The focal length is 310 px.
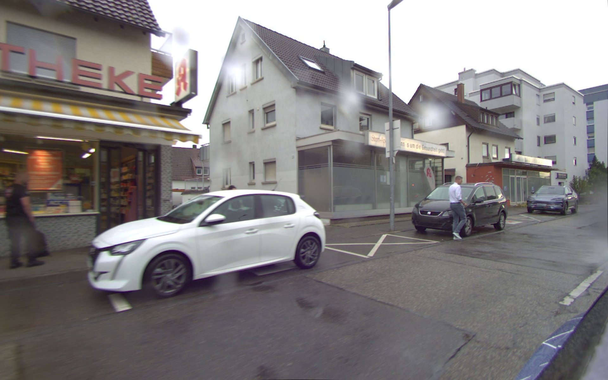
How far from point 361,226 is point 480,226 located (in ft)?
15.4

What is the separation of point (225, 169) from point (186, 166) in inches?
1047

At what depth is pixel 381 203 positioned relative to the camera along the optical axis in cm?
1445

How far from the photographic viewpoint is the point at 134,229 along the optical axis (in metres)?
4.38

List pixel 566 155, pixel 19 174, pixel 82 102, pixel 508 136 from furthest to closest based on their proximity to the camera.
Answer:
pixel 566 155 → pixel 508 136 → pixel 82 102 → pixel 19 174

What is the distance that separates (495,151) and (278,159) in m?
22.3

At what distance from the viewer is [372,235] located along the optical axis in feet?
31.8

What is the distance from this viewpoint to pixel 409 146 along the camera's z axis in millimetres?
14770

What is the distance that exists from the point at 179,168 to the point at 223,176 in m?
26.1

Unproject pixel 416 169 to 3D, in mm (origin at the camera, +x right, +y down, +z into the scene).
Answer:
(6880, -956, 18599)

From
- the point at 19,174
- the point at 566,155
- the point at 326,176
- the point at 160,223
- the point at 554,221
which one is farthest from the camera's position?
the point at 566,155

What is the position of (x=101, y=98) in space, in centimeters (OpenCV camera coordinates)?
(-434, -185, 687)

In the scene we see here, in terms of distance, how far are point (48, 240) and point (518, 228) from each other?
570 inches

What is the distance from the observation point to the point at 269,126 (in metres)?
15.5

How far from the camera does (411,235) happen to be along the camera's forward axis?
9.79 metres

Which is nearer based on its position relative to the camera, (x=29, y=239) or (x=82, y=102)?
(x=29, y=239)

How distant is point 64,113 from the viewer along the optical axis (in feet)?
21.2

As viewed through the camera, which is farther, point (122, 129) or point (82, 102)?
point (82, 102)

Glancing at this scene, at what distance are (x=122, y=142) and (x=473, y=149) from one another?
2573 centimetres

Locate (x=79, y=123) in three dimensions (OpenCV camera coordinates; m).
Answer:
(-3.78, -1.04, 5.39)

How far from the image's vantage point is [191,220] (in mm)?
4631

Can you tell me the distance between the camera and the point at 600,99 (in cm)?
6121

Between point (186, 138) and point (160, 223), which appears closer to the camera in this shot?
point (160, 223)
